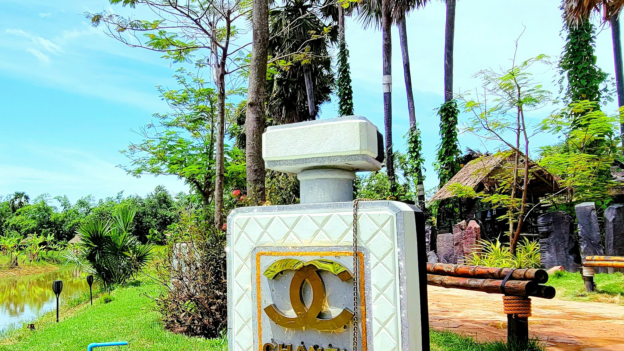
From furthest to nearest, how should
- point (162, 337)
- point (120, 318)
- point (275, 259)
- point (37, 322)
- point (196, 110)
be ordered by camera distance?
point (196, 110) > point (37, 322) > point (120, 318) > point (162, 337) > point (275, 259)

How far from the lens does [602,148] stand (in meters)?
14.6

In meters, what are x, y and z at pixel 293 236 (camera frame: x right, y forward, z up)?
(-0.12, 2.82, -0.35)

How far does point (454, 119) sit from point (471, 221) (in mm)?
4852

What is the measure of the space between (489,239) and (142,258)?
10.8m

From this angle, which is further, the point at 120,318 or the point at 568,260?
the point at 568,260

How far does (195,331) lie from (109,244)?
8719mm

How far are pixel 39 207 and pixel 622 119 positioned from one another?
45932 mm

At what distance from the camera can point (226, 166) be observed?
742 inches

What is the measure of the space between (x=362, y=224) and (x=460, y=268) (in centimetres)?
294

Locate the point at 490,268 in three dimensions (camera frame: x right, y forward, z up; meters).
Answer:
(1.64, 4.84, -0.89)

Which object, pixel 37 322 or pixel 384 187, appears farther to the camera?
pixel 384 187

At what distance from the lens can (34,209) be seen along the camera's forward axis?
4443 centimetres

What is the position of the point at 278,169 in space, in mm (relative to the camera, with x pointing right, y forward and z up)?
(-216, 2995, 25)

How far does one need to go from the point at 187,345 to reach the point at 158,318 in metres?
1.89

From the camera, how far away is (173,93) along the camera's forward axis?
17135 millimetres

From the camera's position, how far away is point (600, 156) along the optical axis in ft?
47.1

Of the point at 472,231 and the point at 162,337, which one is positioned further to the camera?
the point at 472,231

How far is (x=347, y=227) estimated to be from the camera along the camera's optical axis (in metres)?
2.72

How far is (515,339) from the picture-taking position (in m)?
4.88

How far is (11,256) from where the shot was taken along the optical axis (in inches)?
1201

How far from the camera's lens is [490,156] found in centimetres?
1495

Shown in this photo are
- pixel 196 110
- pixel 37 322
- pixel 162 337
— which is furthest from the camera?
pixel 196 110
